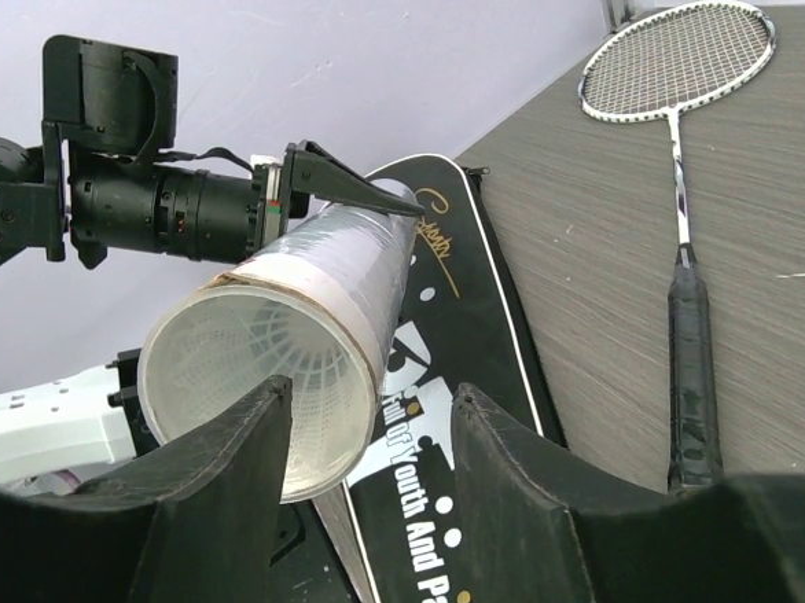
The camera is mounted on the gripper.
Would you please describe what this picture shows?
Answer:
A robot arm's gripper is holding an open tube with a white netted shuttlecock inside, above a black bag with white lettering, while a badminton racket lies on a grey wood-grain surface beside it.
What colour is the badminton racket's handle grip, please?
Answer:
The racket's handle grip is black.
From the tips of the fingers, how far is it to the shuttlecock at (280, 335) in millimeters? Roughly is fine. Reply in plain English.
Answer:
52 millimeters, roughly.
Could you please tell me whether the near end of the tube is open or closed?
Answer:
The near end of the tube is open.
